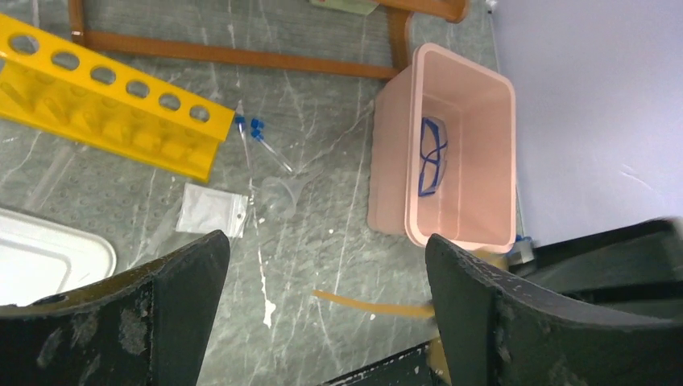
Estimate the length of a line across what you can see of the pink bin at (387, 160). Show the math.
Physical size: about 23.2 cm
Edges: (372, 142), (515, 151)
Size in the image = sqrt((515 - 372)^2 + (151 - 142)^2) = 143 px
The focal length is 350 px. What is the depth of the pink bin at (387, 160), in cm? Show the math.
Distance from the camera = focal length * physical size / size in the image = 350 * 23.2 / 143 = 56.8 cm
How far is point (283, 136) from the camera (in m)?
0.529
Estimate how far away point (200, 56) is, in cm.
45.8
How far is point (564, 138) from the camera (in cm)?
74.2
